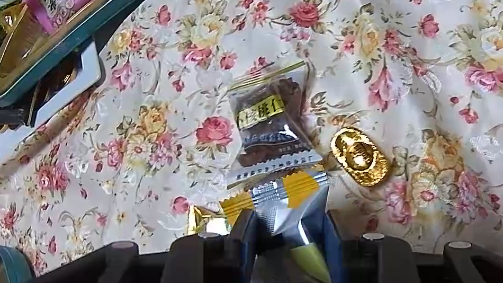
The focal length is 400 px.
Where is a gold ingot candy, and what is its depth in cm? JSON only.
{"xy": [357, 154], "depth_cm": 22.2}
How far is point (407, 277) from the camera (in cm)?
7.6
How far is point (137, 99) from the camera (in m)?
0.303
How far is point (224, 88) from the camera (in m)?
0.280
